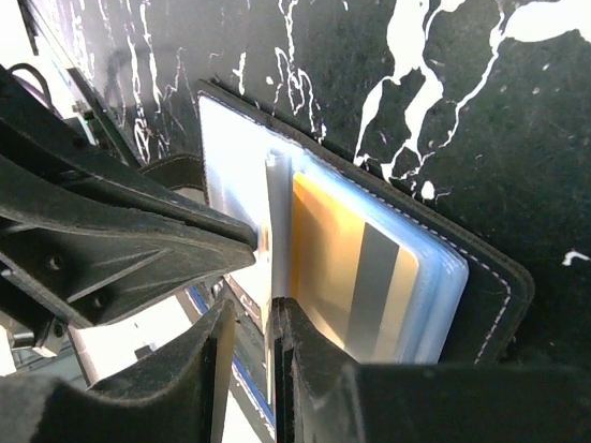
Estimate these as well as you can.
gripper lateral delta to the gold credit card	31 mm to the right
